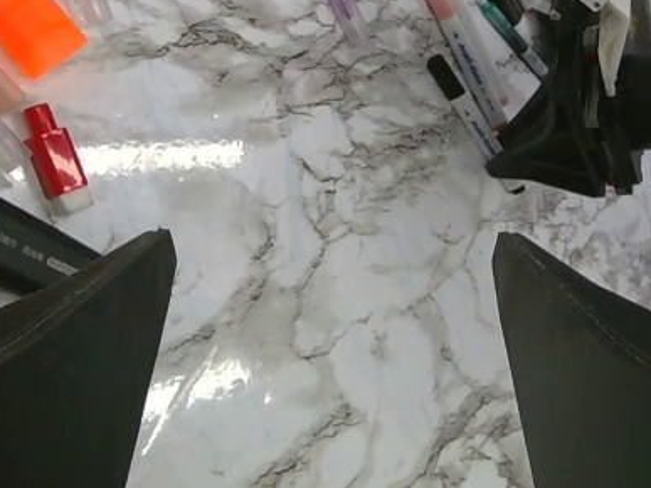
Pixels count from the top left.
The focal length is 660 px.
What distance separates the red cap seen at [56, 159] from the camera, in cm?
It's about 23.9 centimetres away.
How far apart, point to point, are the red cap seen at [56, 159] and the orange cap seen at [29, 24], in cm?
About 5.0 centimetres, straight-line.
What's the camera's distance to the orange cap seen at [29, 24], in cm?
23.7 centimetres, roughly.
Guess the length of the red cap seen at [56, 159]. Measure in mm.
Roughly 33 millimetres.
